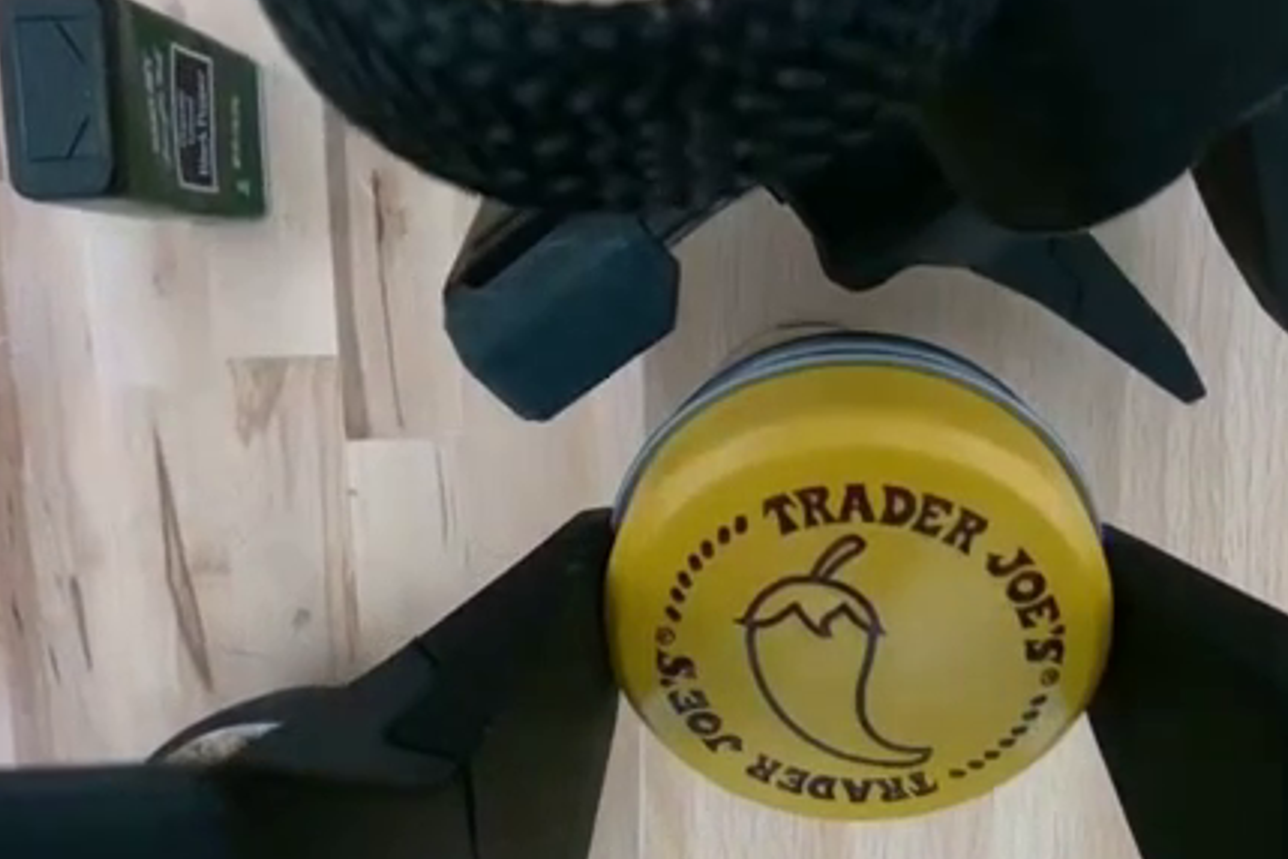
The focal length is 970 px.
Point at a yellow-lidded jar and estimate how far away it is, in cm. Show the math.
Position in the image: (857, 614)
Edge pixels: (604, 576), (1112, 576)
Size in pixels = 1112 - 604 = 508 px
True size ≈ 4.6 cm
Depth = focal length · true size / size in pixels = 970 · 4.6 / 508 = 8.8 cm
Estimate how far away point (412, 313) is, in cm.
34.9
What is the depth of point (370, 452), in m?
0.35
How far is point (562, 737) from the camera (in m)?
0.08
